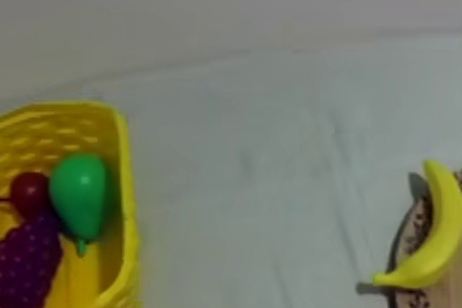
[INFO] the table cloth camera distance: 535 mm
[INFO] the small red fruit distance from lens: 493 mm
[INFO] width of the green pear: 59 mm
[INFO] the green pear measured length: 82 mm
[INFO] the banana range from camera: 468 mm
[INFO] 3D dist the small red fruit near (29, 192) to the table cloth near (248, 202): 229 mm
